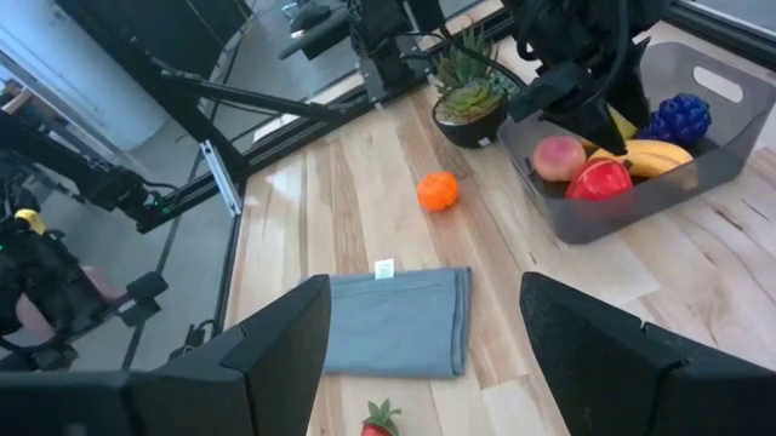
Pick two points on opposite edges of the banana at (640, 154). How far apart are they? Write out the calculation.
True span ~ 3.6 cm
Edge pixels: (640, 139), (640, 176)
Span in the image = 176 - 139 = 37 px
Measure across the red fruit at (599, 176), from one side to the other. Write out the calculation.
True span ~ 3.9 cm
Edge pixels: (599, 159), (599, 199)
Span in the image = 199 - 159 = 40 px
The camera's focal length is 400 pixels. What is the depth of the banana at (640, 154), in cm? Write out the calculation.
Depth = focal length * true span / span in the image = 400 * 3.6 / 37 = 38.9 cm
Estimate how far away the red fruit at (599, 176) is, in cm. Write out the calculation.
Depth = focal length * true span / span in the image = 400 * 3.9 / 40 = 39.0 cm
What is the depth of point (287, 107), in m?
0.721
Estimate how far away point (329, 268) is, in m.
0.530
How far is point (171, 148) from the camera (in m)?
3.708
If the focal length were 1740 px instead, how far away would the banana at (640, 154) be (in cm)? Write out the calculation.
Depth = focal length * true span / span in the image = 1740 * 3.6 / 37 = 169.3 cm
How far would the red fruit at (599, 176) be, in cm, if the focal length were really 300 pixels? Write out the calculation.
Depth = focal length * true span / span in the image = 300 * 3.9 / 40 = 29.2 cm
